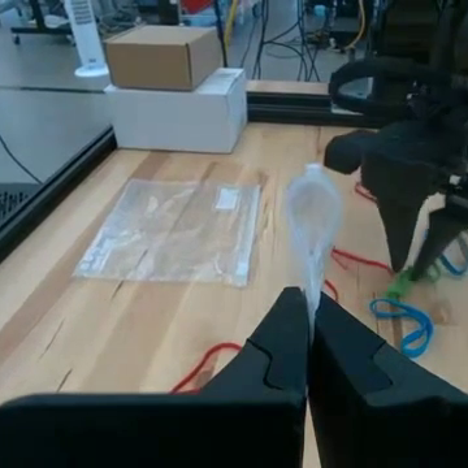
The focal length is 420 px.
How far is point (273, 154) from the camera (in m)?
0.546
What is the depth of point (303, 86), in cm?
70.6
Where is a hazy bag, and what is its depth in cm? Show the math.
Location: (174, 235)
Edges: (101, 228), (253, 235)
Span in the image = √((253 - 101)² + (235 - 228)²) = 152 px
Real span ≈ 15.7 cm
Depth = focal length × real span / span in the image = 420 × 15.7 / 152 = 43.4 cm
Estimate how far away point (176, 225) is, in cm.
43.1
